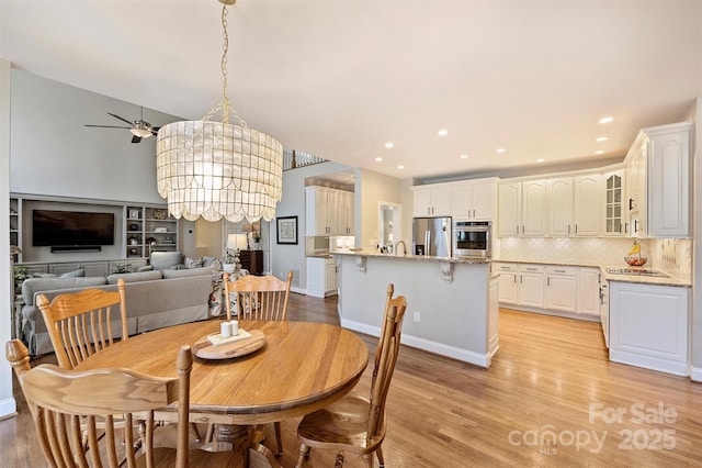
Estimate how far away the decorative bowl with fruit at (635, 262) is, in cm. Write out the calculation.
Edges: (624, 260), (647, 260)
Real span ~ 31.8 cm
Span in pixels = 647 - 624 = 23 px
Focal length ~ 300 px
Depth = focal length * real span / span in pixels = 300 * 31.8 / 23 = 414.8 cm
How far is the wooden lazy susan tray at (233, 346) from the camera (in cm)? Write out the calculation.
Edges: (191, 350), (266, 339)
Real span ~ 38.2 cm
Span in pixels = sqrt((266 - 191)**2 + (350 - 339)**2) = 76 px
Depth = focal length * real span / span in pixels = 300 * 38.2 / 76 = 150.8 cm
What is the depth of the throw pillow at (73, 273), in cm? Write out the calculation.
Edges: (59, 276), (85, 274)
Real span ~ 40.2 cm
Span in pixels = sqrt((85 - 59)**2 + (276 - 274)**2) = 26 px
Depth = focal length * real span / span in pixels = 300 * 40.2 / 26 = 463.8 cm
